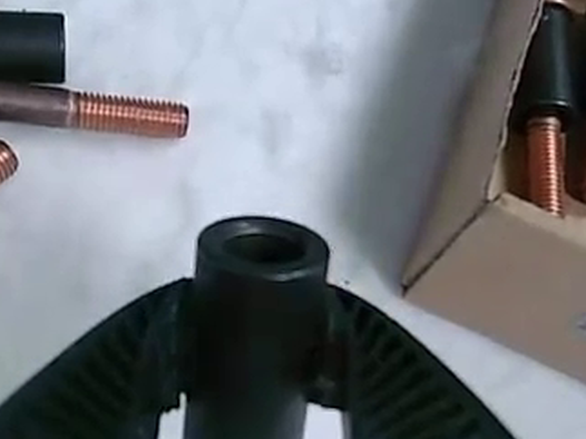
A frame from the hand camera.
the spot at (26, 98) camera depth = 0.19 meters
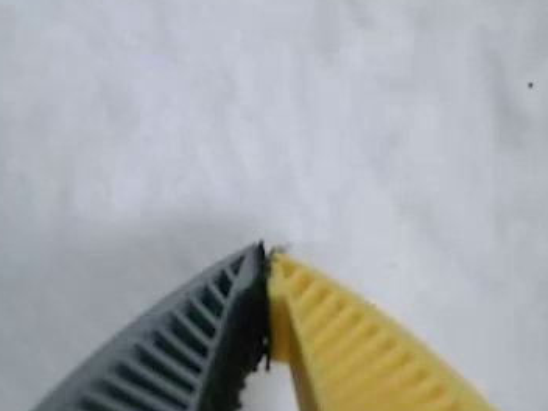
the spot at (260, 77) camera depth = 0.15 meters
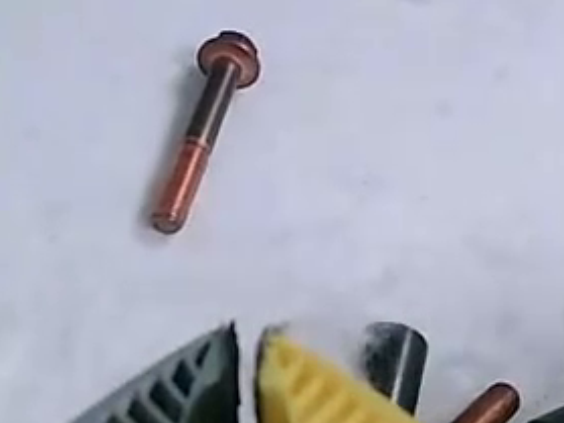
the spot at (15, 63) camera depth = 0.28 meters
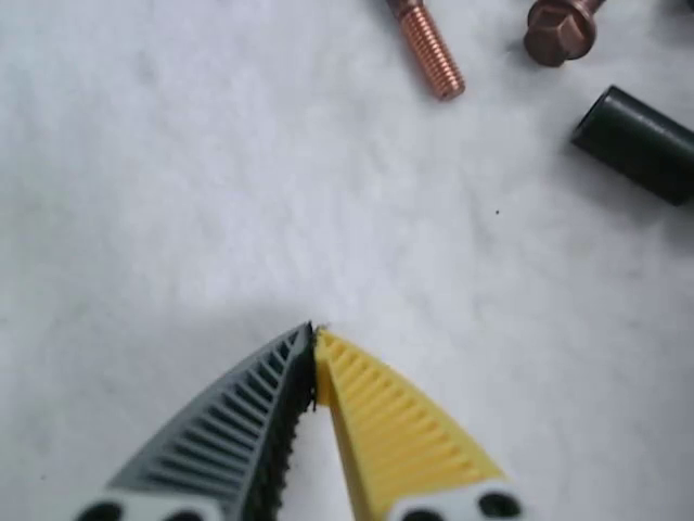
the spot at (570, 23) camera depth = 0.13 meters
